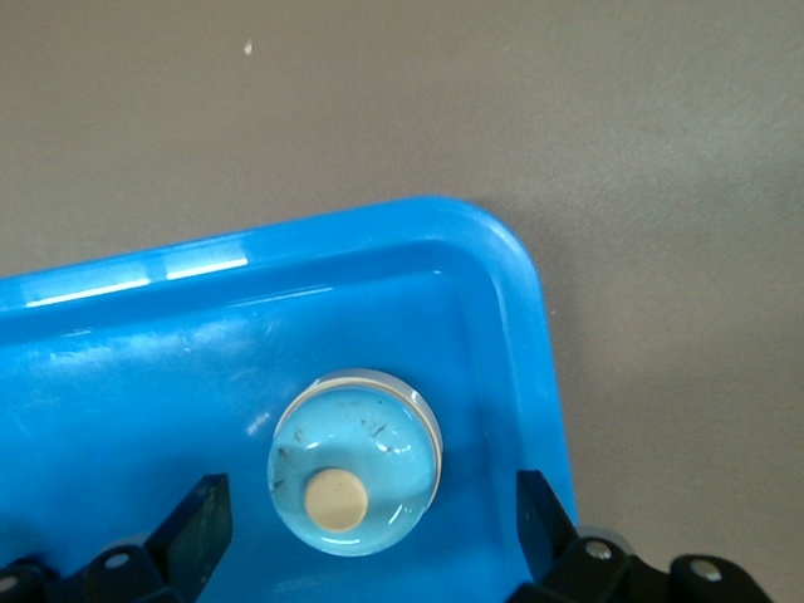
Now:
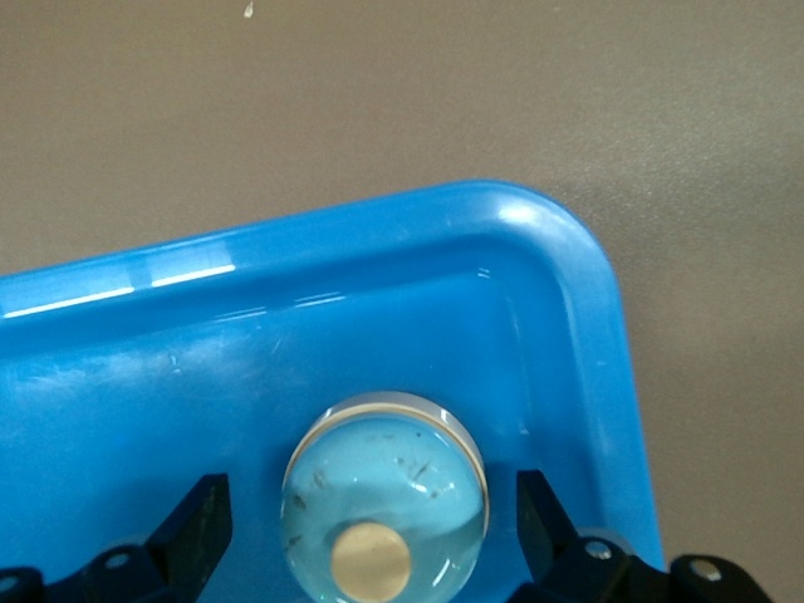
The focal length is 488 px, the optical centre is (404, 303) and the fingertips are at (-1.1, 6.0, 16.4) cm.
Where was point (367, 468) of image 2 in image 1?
[336, 427]
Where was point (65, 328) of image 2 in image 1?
[93, 313]
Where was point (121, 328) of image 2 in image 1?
[139, 313]
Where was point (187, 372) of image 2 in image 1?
[196, 350]
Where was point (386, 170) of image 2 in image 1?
[362, 183]
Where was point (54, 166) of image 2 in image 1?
[86, 176]
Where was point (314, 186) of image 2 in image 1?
[302, 196]
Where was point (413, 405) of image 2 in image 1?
[380, 379]
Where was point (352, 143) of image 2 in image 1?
[334, 160]
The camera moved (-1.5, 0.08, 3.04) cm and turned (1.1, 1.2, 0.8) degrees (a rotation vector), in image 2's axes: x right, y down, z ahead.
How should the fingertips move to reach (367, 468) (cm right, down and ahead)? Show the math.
Same point in image 1: (336, 427)
Lens distortion: small
Without the rotation = (336, 427) rotated by (-1.1, -1.2, -0.8) degrees = (327, 438)
Disparity in x = 327 - 367 = -40 px
Pixels from centre = 327 - 404 = -77 px
Depth = (focal length · move right - pixels from centre · move ahead) / disparity = (488 · (-1.5) - (-77) · 3.04) / (-40) = (-732 - (-234.08)) / (-40) = -497.92 / (-40) = 12.4 cm
Right of the camera = (x - centre x) · depth / focal length = (367 - 404) · 12.4 / 488 = -0.9 cm
Down from the camera = (y - centre y) · depth / focal length = (468 - 303) · 12.4 / 488 = 4.2 cm
From the fingertips = (right, down, depth) - fingertips = (-0.9, 4.2, 12.4) - (-1.1, 6.0, 16.4) = (0.2, -1.8, -4.0) cm
Between the fingers? no
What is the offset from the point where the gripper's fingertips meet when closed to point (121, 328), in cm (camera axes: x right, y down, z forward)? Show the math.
Same point in image 1: (139, 313)
Lens distortion: small
Without the rotation = (139, 313) rotated by (-1.1, -1.2, -0.8) degrees = (126, 326)
Disparity in x = 126 - 121 = 5 px, too small to triangulate
Depth ≈ 15.7 cm
Right of the camera = (x - centre x) · depth / focal length = (121 - 404) · 15.7 / 488 = -9.1 cm
Down from the camera = (y - centre y) · depth / focal length = (328 - 303) · 15.7 / 488 = 0.8 cm
From the fingertips = (right, down, depth) - fingertips = (-9.1, 0.8, 15.7) - (-1.1, 6.0, 16.4) = (-8.0, -5.2, -0.7) cm
Between the fingers? no
